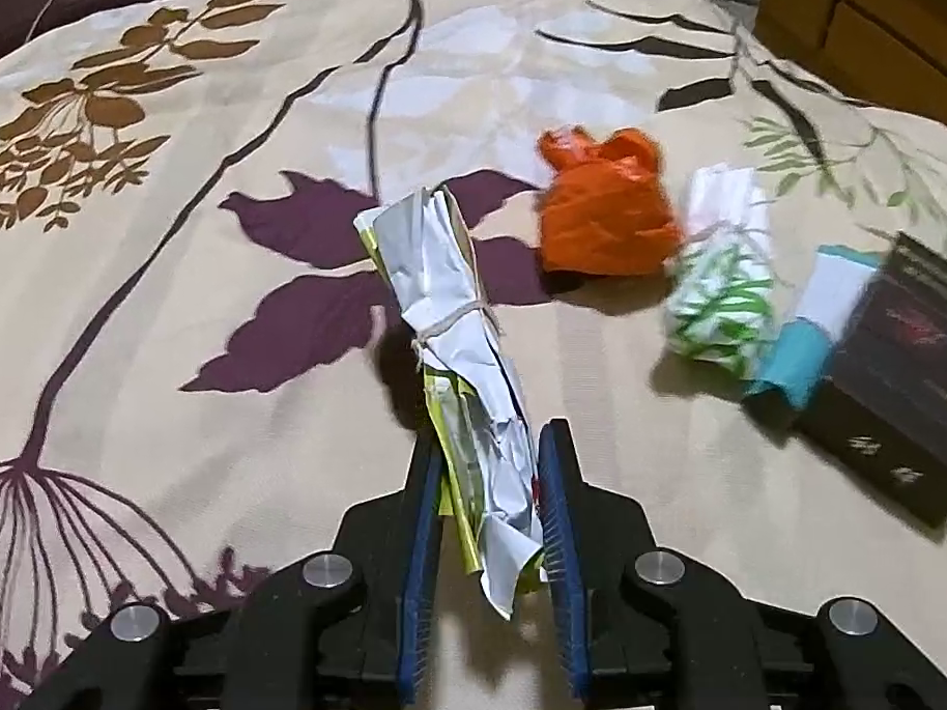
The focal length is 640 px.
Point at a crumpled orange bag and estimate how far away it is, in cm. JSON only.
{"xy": [601, 211], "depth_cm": 17.1}
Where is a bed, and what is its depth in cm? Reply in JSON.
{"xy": [88, 320], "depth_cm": 16.9}
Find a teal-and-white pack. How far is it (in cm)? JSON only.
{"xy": [803, 331], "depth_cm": 16.4}
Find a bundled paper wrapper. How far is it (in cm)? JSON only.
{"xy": [456, 341], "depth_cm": 12.5}
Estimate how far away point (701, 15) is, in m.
0.408
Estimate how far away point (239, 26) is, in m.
0.357
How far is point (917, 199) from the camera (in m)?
0.239
